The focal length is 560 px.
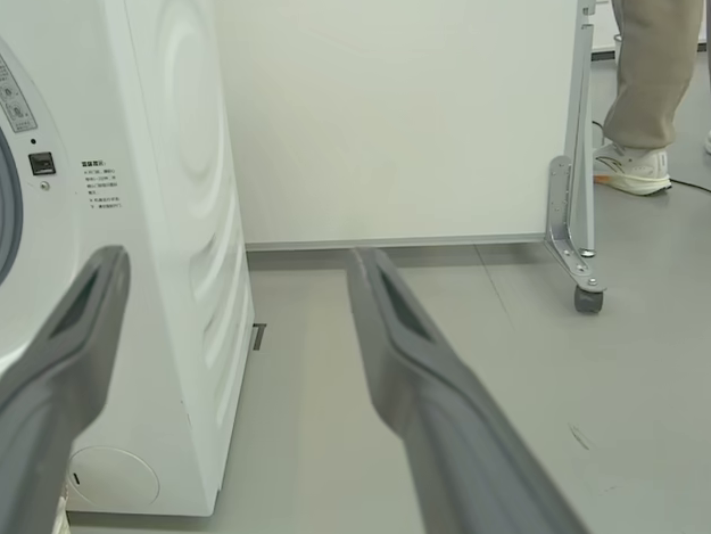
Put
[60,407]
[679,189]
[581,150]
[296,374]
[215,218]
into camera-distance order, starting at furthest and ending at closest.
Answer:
[679,189]
[581,150]
[296,374]
[215,218]
[60,407]

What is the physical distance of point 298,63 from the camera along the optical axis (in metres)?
0.977

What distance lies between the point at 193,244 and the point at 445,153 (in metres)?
0.607

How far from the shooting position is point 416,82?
1010mm

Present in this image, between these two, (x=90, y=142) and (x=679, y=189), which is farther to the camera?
(x=679, y=189)

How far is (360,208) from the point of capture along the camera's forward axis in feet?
3.682

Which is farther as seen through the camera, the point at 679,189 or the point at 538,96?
the point at 679,189

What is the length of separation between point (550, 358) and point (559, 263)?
12.84 inches

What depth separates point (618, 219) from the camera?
4.665 ft

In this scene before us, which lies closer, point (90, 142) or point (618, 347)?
point (90, 142)

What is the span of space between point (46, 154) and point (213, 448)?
37.9 centimetres

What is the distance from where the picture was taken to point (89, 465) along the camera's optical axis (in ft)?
1.958

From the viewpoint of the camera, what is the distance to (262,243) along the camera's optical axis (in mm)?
1138

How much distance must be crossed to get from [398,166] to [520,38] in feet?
0.913

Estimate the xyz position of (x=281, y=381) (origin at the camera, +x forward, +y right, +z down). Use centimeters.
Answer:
(91.2, -11.9, 18.5)

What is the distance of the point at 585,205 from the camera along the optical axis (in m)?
1.177

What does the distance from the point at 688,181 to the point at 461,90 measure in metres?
0.844

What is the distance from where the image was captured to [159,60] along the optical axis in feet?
1.675

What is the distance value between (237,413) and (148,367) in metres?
0.325

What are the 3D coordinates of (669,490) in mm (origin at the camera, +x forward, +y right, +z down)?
(745, 351, 256)

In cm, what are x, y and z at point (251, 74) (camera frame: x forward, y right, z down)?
(97.7, -18.1, -34.0)

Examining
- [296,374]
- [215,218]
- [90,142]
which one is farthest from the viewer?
[296,374]

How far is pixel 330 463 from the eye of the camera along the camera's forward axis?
2.496 feet
